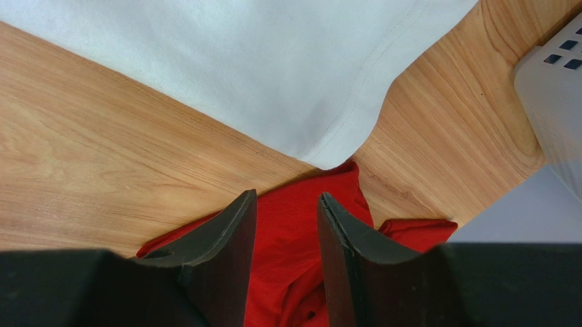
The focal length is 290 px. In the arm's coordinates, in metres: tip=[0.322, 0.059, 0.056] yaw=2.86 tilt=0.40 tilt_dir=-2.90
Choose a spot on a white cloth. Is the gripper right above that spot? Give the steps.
White cloth: pixel (285, 67)
Spot straight below the gripper: (262, 149)
Gap right in the picture: about 0.013 m
Gap up in the picture: about 0.054 m
Picture right, in the arm's axes = (cos(yaw), sin(yaw)) = (cos(2.86), sin(2.86)) = (-0.961, 0.278)
Picture up, in the arm's axes = (-sin(yaw), cos(yaw)) = (-0.278, -0.961)
Move = gap right * picture right + gap up * picture up = 0.013 * (-0.961, 0.278) + 0.054 * (-0.278, -0.961) = (-0.028, -0.048) m
New position = tip + move = (0.322, 0.059) + (-0.028, -0.048) = (0.294, 0.011) m
Distance to move = sqrt((-0.028)^2 + (-0.048)^2) = 0.056 m
Lined up (within 0.02 m)? 0.056 >= 0.02, so no
